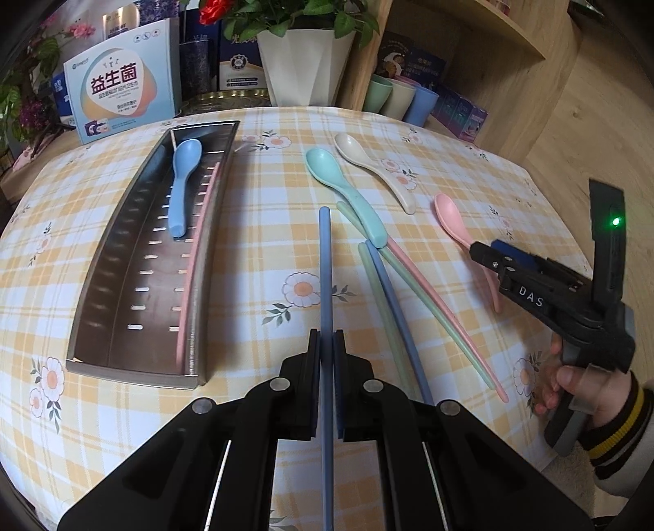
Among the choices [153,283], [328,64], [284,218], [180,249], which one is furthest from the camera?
[328,64]

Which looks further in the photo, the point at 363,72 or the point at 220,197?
the point at 363,72

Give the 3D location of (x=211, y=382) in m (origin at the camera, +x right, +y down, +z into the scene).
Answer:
(-0.073, 0.071, 0.138)

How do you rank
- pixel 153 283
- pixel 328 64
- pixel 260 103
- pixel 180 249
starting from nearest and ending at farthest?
pixel 153 283
pixel 180 249
pixel 328 64
pixel 260 103

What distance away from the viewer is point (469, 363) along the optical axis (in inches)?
6.85

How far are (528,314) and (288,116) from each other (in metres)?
0.445

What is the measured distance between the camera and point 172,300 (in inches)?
6.39

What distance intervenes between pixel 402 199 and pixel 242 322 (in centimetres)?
20.3

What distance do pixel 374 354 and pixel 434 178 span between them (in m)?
0.284

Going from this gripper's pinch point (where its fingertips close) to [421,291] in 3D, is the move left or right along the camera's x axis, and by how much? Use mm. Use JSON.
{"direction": "right", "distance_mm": 83}

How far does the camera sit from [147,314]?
0.496ft

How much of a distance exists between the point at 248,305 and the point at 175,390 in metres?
0.081

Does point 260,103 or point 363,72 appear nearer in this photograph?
point 363,72

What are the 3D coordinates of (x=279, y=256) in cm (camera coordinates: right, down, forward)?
(-3.7, -1.2, 20.1)

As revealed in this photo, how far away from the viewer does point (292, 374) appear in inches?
3.43

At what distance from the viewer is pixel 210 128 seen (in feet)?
0.815

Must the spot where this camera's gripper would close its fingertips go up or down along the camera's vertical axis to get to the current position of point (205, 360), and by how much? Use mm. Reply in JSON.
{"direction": "down", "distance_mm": 21}

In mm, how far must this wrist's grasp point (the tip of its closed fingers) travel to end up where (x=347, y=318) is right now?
53

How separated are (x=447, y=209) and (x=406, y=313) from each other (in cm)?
14.7

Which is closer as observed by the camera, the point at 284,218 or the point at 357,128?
the point at 284,218

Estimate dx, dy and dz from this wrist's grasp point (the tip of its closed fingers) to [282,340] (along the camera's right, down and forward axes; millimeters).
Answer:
(-29, 12, 33)

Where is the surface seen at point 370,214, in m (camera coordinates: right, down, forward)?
(0.040, -0.050, 0.215)

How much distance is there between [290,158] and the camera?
28.8 centimetres

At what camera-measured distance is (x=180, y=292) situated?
0.548 ft

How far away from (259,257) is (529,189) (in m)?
0.642

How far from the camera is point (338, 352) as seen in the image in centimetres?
10.2

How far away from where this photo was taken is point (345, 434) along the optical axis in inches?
2.57
